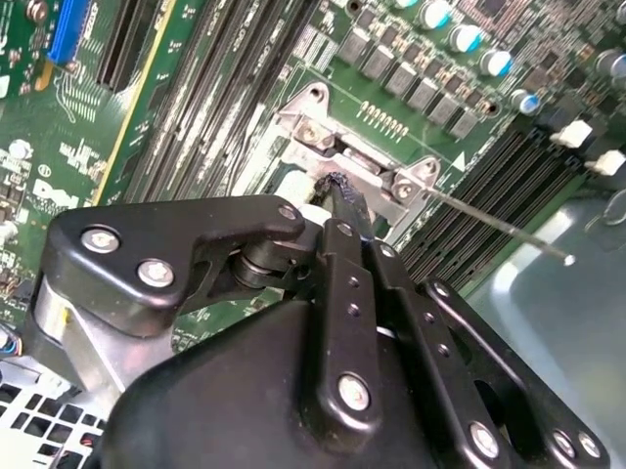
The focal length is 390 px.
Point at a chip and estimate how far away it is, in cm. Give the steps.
Location: (381, 58)
Opposite edges: (367, 76), (387, 50)
Size in pixels = sqrt((387 - 367)^2 + (76 - 50)^2) = 33 px
Real size: about 1.1 cm
Distance from the camera = focal length * real size / size in pixels = 390 * 1.1 / 33 = 13.0 cm
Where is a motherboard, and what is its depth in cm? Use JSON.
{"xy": [135, 102], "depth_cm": 11.9}
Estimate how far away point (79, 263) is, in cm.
6.6
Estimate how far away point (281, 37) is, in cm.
13.8
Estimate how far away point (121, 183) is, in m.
0.151
